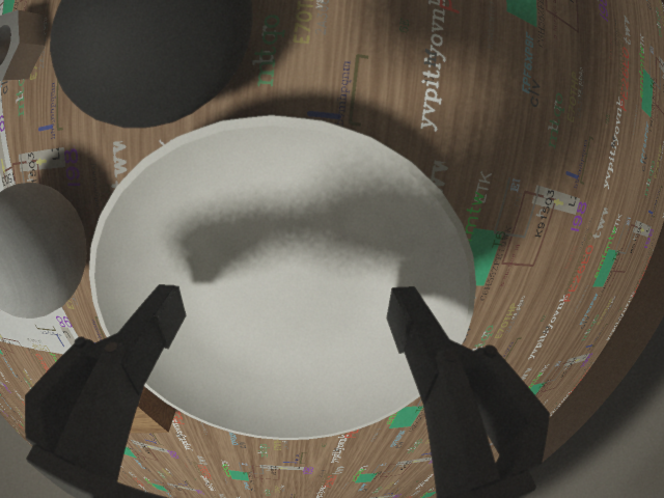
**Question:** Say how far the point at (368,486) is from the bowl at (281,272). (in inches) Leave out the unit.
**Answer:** 13.6

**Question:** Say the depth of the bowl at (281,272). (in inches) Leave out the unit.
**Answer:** 5.3

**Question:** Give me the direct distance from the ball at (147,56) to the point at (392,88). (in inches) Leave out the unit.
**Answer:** 3.7

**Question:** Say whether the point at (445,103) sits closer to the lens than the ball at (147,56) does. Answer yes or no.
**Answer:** No

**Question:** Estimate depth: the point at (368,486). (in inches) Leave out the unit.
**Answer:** 11.5

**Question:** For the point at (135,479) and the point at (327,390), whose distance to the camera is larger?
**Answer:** point at (135,479)

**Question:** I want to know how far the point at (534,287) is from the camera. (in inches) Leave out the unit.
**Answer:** 6.4

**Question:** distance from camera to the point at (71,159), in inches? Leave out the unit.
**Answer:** 4.0

